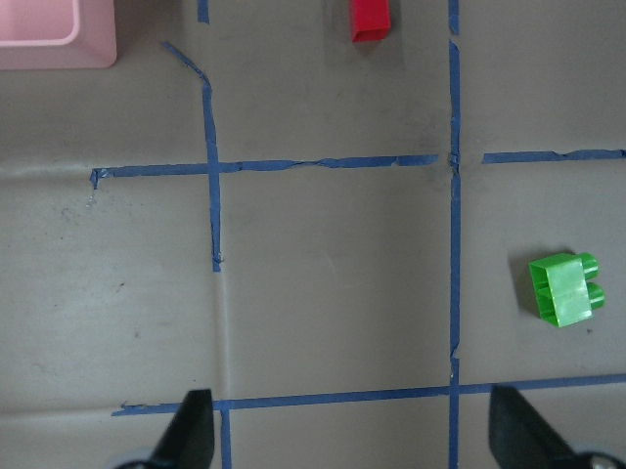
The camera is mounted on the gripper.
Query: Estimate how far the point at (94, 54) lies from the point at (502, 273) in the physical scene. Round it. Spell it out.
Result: forty-three centimetres
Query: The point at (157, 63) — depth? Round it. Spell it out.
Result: forty-three centimetres
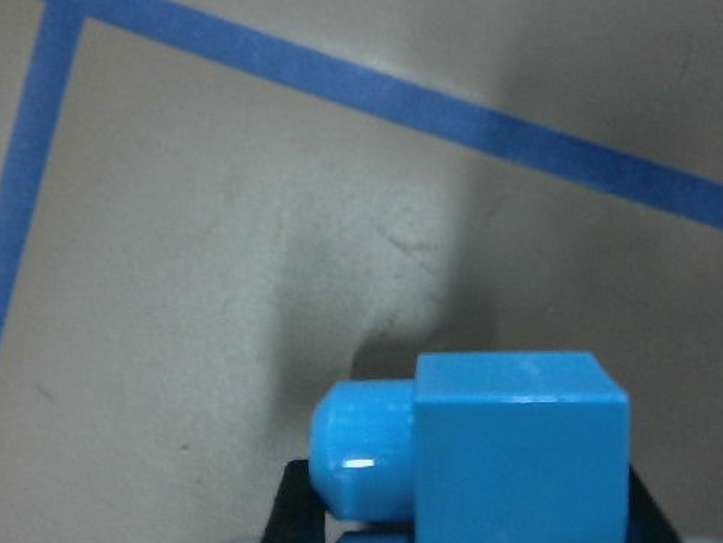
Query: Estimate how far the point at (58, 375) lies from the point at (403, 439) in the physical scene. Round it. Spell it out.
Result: nine centimetres
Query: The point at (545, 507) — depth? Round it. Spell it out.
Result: thirteen centimetres
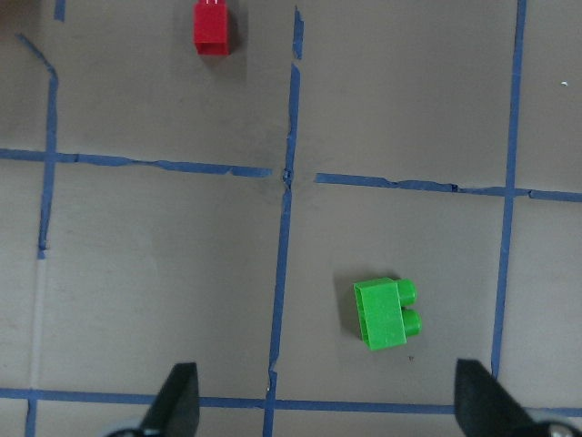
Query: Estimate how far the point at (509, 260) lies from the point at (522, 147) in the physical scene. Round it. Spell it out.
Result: twelve centimetres
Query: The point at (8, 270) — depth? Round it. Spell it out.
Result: forty-two centimetres
